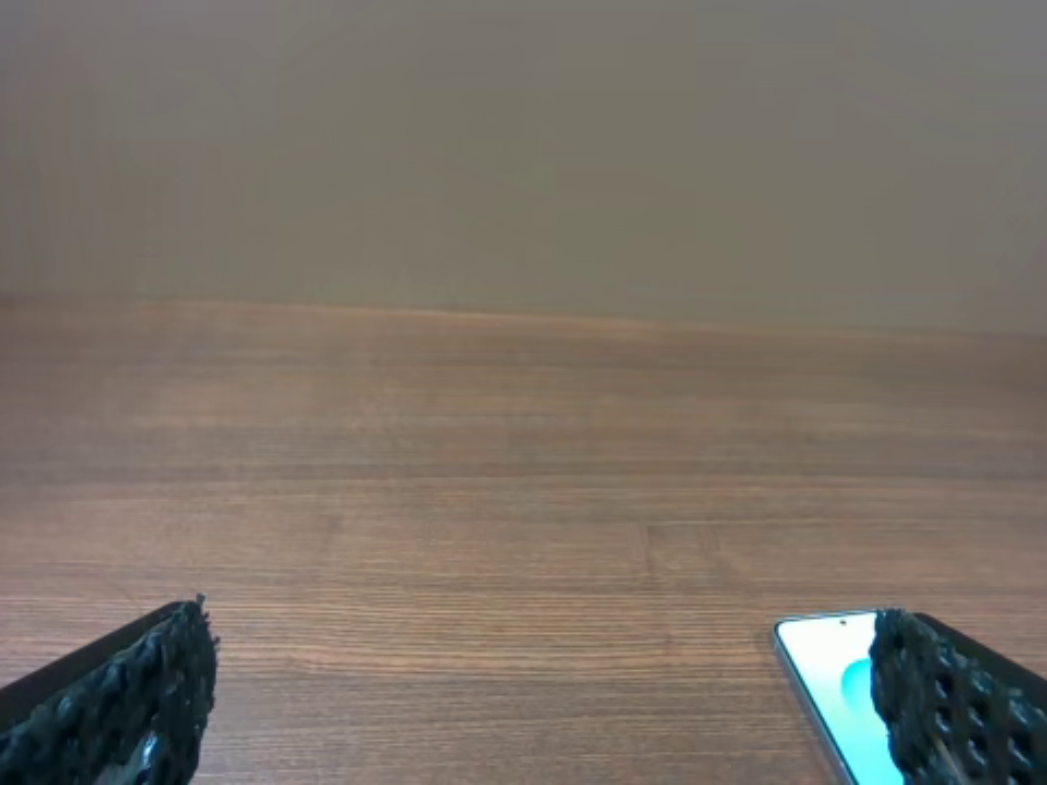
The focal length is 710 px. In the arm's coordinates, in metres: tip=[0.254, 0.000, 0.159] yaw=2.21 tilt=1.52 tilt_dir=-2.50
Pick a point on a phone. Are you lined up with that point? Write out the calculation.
Phone: at (821, 642)
Where the gripper would land if it went straight down: below the picture
Gap right in the picture ~ 0.128 m
Gap up in the picture ~ 0.153 m
Picture right, in the arm's axes = (cos(yaw), sin(yaw)) = (cos(2.21), sin(2.21)) = (-0.597, 0.803)
Picture up, in the arm's axes = (-sin(yaw), cos(yaw)) = (-0.803, -0.597)
Move = gap right * picture right + gap up * picture up = 0.128 * (-0.597, 0.803) + 0.153 * (-0.803, -0.597) = (-0.199, 0.011) m
Target = tip + move = (0.254, 0.000) + (-0.199, 0.011) = (0.055, 0.011) m
Length of the move = sqrt((-0.199)**2 + 0.011**2) = 0.199 m
Lined up (within 0.02 m)? 0.199 >= 0.02, so no
